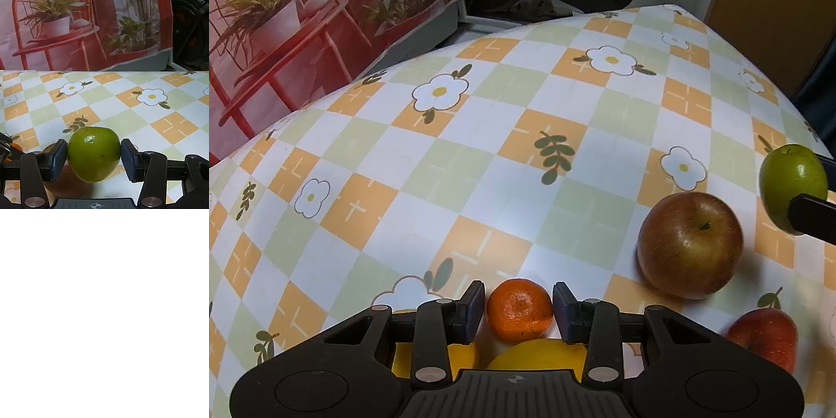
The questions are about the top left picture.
Prompt: quick q: the spot at pixel (51, 79) under 1000 millimeters from the cam?
Response: yes

Prompt: i need the depth for the spot at pixel (203, 3)
[millimetres] Just the number.
Response: 955

Prompt: Give an estimate of the distance between the green apple located at (93, 157) and the counter located at (183, 103). [millimetres] Just the number.
Response: 255

Prompt: How far off is the counter located at (183, 103) from whoever took this picture (millimetres)? Just the number.
Response: 337

